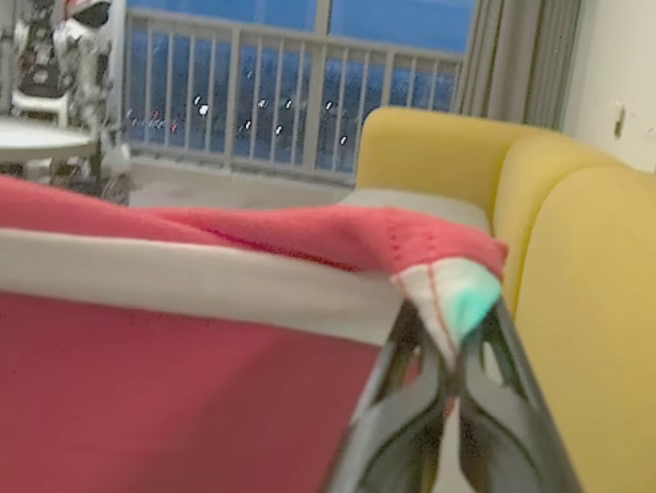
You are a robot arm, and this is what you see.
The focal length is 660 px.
Which is further off, the point at (624, 383) or the point at (292, 164)? Answer in a sentence.
Of the point at (624, 383) and the point at (292, 164), the one farther from the camera is the point at (292, 164).

Quick one: depth of the point at (220, 123)? Answer in a sentence.
Along the camera's viewing axis, the point at (220, 123) is 4.02 meters out.

How far from the camera would you say the point at (37, 59) is? Tell me briefly.
The depth of the point at (37, 59) is 2.73 meters.

What's the camera depth reading for the point at (177, 3)? Answer in a sentence.
The distance from the camera to the point at (177, 3) is 3.93 meters.

What is the depth value of the point at (446, 187)? Answer in a sentence.
The camera sees the point at (446, 187) at a depth of 2.65 meters.

Taking depth into account, what's the distance between the point at (177, 3) and the point at (620, 93)? Answer in a sentence.
The 3D distance between the point at (177, 3) and the point at (620, 93) comes to 2.76 meters.

How far does the camera sit from the point at (620, 93)? Answer in a sentence.
The camera is separated from the point at (620, 93) by 2.03 meters.

Please give distance of the point at (624, 383) from the point at (446, 187). Answer in a sentence.
The point at (624, 383) and the point at (446, 187) sit about 2.12 meters from each other.

